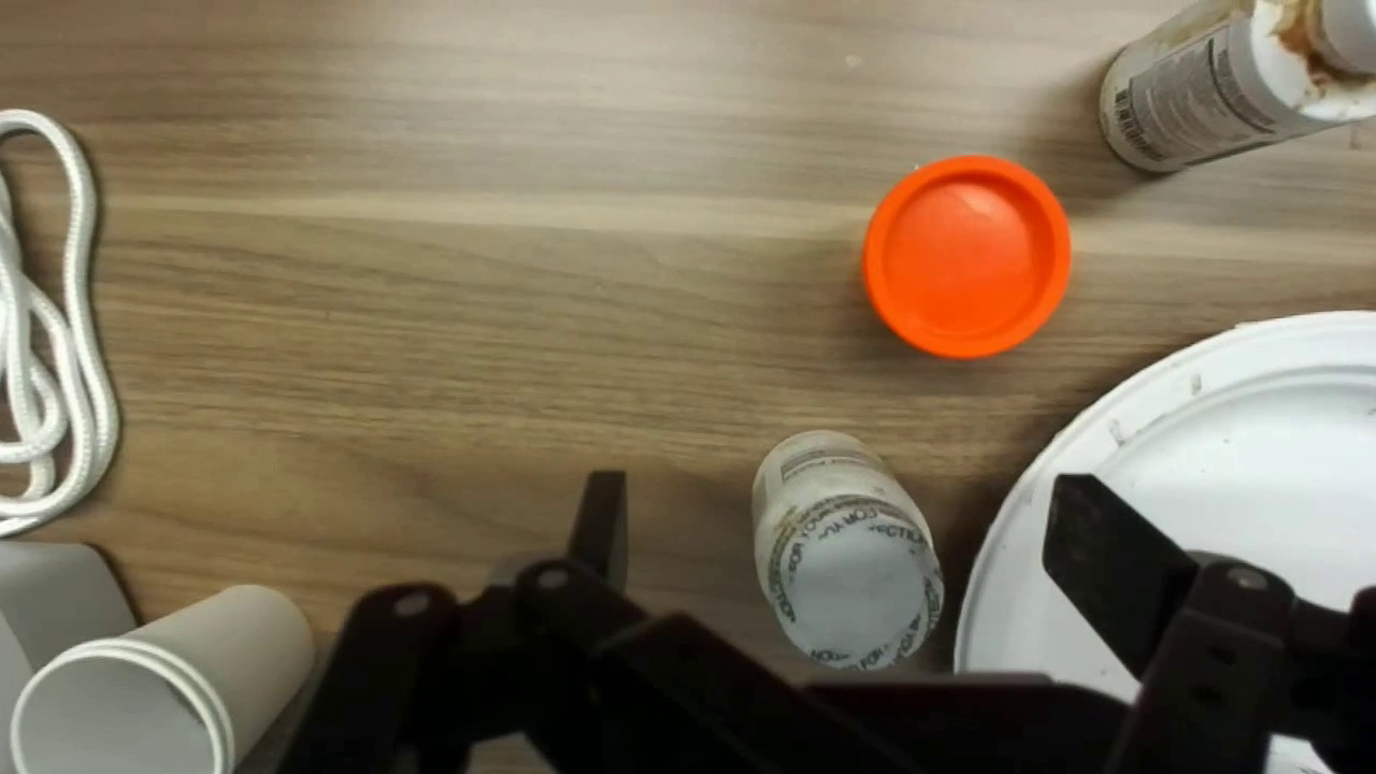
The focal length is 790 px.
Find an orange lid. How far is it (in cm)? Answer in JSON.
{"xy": [968, 240], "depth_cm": 19.9}
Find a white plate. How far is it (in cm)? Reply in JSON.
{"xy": [1226, 439], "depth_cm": 25.1}
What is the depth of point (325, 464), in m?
0.274
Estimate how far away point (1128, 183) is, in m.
0.244
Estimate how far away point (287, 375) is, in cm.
27.1
